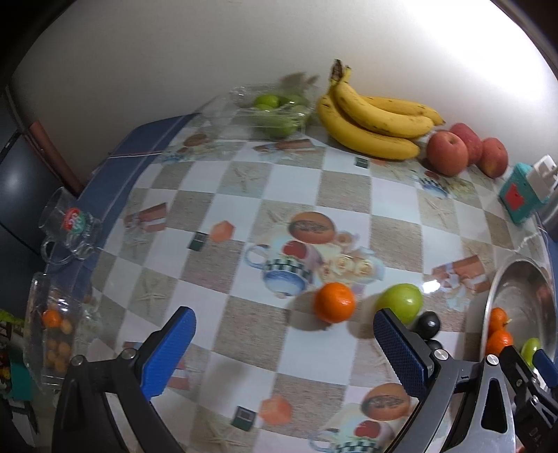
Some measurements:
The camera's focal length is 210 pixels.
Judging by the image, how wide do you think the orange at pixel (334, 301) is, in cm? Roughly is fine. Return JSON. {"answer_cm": 4}
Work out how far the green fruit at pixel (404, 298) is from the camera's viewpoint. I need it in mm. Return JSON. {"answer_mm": 158}
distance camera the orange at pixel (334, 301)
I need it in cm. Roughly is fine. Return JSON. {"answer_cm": 17}
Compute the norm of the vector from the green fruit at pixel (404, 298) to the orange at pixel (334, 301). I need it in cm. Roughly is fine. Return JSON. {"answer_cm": 6}
